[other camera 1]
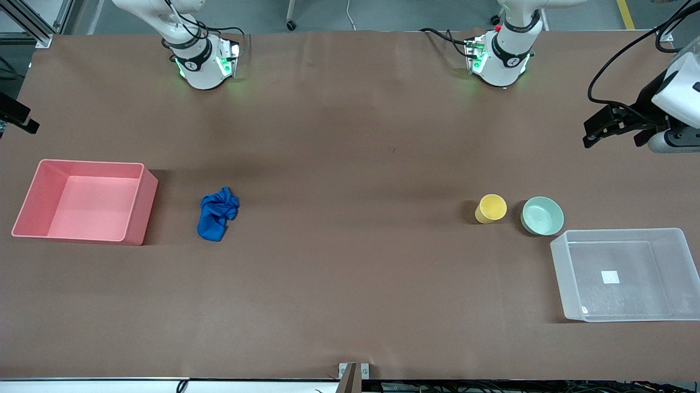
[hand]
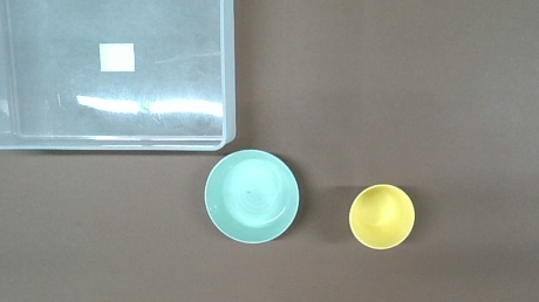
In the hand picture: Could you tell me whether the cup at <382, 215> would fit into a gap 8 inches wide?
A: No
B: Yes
B
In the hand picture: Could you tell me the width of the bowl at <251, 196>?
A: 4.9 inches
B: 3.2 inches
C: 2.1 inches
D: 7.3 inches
A
